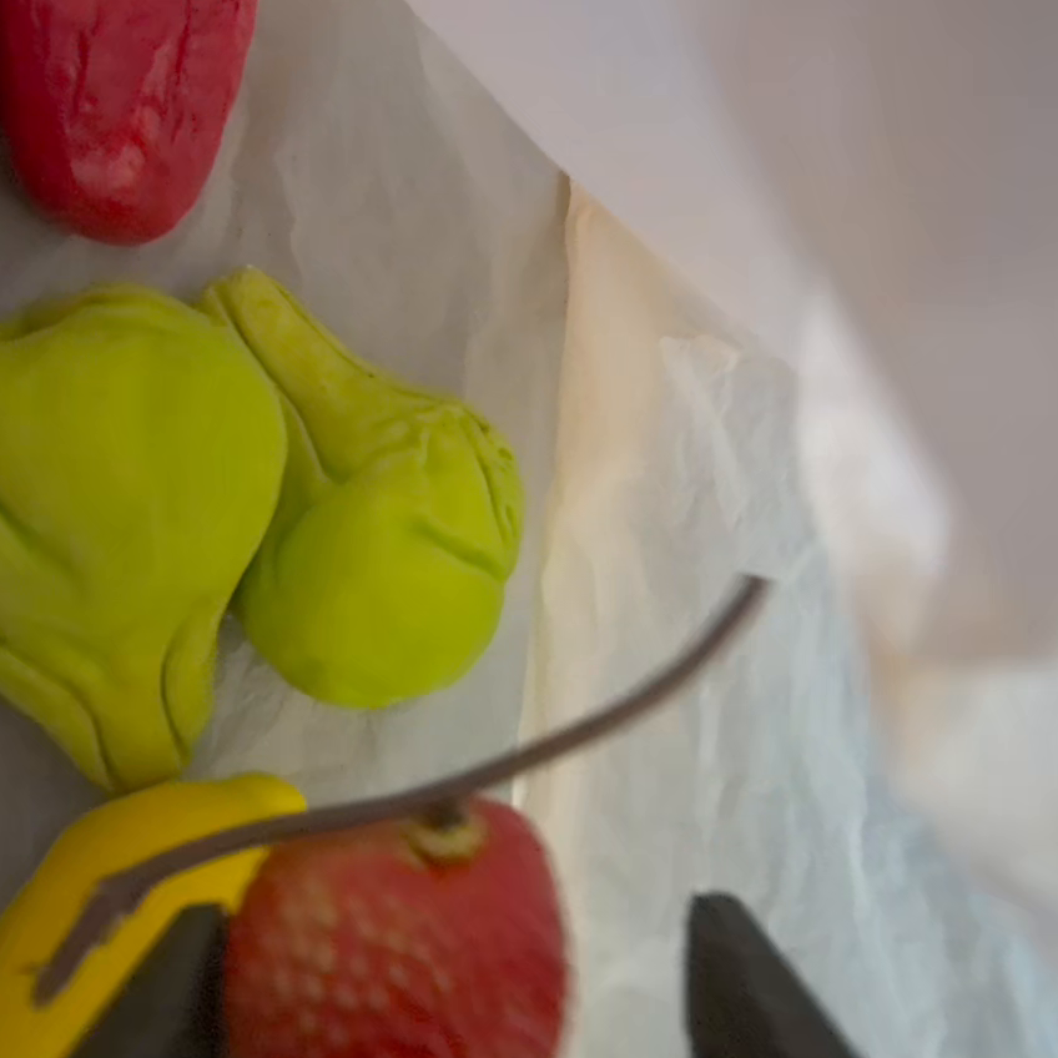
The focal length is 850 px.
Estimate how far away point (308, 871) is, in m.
0.084
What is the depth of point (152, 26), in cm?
14.6
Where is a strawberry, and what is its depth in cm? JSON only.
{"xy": [399, 1007], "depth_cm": 7.8}
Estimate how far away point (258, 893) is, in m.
0.084
